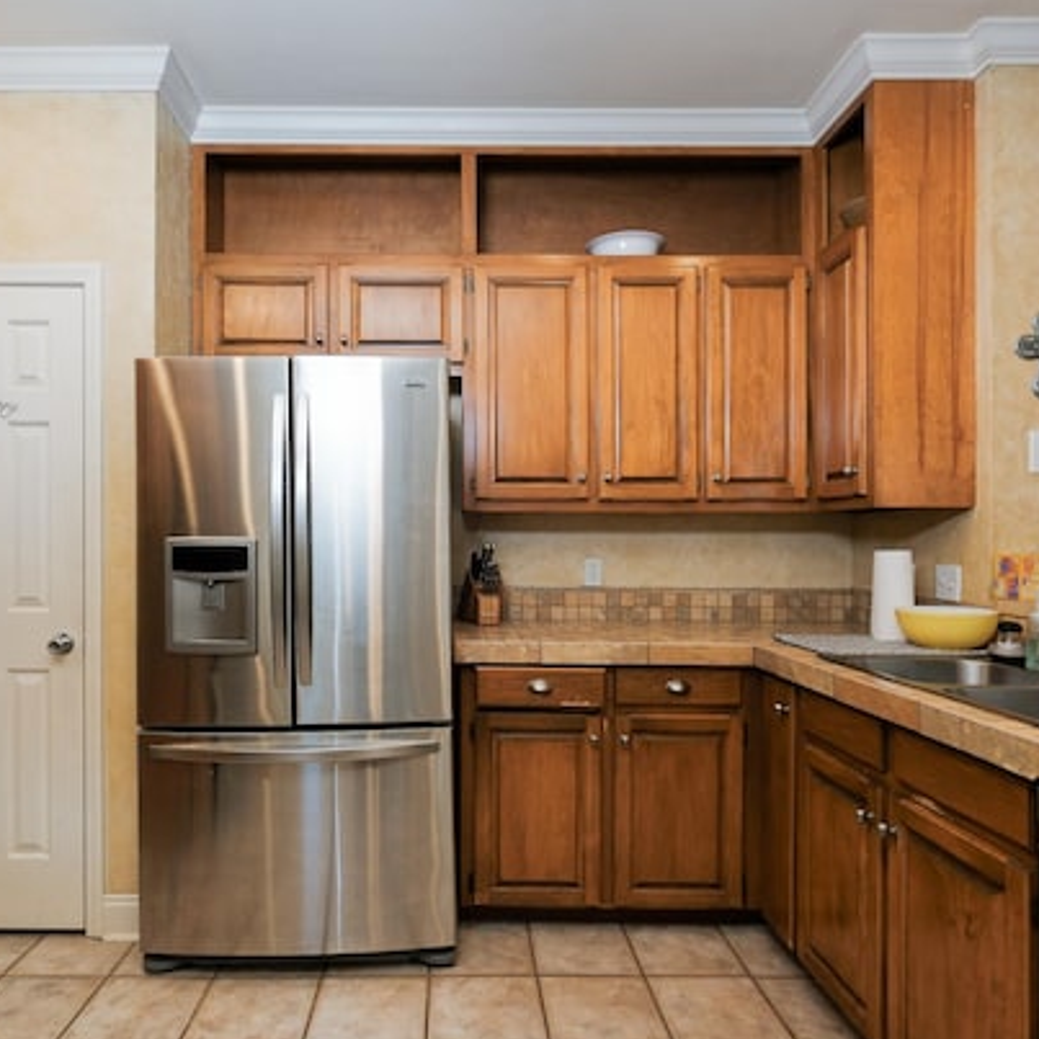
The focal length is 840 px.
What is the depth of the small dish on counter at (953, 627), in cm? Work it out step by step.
Edge pixels: (897, 625), (998, 625)
Physical size ~ 28.2 cm
Apparent size = 998 - 897 = 101 px
Distance = focal length * physical size / apparent size = 840 * 28.2 / 101 = 234.5 cm
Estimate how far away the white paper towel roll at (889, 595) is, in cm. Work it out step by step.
Edge pixels: (894, 549), (891, 642)
Physical size ~ 29.2 cm
Apparent size = sqrt((894 - 891)**2 + (642 - 549)**2) = 93 px
Distance = focal length * physical size / apparent size = 840 * 29.2 / 93 = 263.7 cm
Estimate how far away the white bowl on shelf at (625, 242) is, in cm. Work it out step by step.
Edge pixels: (587, 242), (664, 242)
Physical size ~ 27.7 cm
Apparent size = 664 - 587 = 77 px
Distance = focal length * physical size / apparent size = 840 * 27.7 / 77 = 302.2 cm
